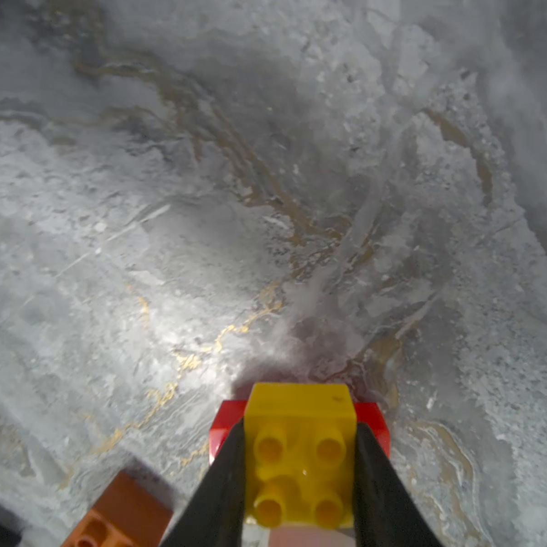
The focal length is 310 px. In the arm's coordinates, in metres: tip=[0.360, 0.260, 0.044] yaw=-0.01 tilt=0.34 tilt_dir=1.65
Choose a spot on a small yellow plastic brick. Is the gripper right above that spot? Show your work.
Small yellow plastic brick: at (299, 418)
Spot straight below the gripper: (305, 442)
Offset right in the picture ≈ -0.001 m
Offset up in the picture ≈ 0.014 m
Picture right, in the arm's axes = (cos(yaw), sin(yaw)) = (cos(-0.01), sin(-0.01)) = (1.000, -0.010)
Picture up, in the arm's axes = (-sin(yaw), cos(yaw)) = (0.010, 1.000)
Move = offset right × picture right + offset up × picture up = -0.001 × (1.000, -0.010) + 0.014 × (0.010, 1.000) = (-0.001, 0.014) m
Goal = tip + move = (0.360, 0.260) + (-0.001, 0.014) = (0.359, 0.274) m
Length of the move = √((-0.001)² + 0.014²) = 0.014 m
Lined up (within 0.02 m)? 0.014 < 0.02, so yes
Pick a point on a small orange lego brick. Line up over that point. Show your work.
Small orange lego brick: at (126, 519)
Spot straight below the gripper: (305, 442)
Offset right in the picture ≈ -0.074 m
Offset up in the picture ≈ -0.052 m
Picture right, in the arm's axes = (cos(yaw), sin(yaw)) = (cos(-0.01), sin(-0.01)) = (1.000, -0.010)
Picture up, in the arm's axes = (-sin(yaw), cos(yaw)) = (0.010, 1.000)
Move = offset right × picture right + offset up × picture up = -0.074 × (1.000, -0.010) + (-0.052) × (0.010, 1.000) = (-0.075, -0.051) m
Goal = tip + move = (0.360, 0.260) + (-0.075, -0.051) = (0.285, 0.209) m
Length of the move = √((-0.075)² + (-0.051)²) = 0.091 m
Lined up to begin with (within 0.02 m)? 0.091 ≥ 0.02, so no
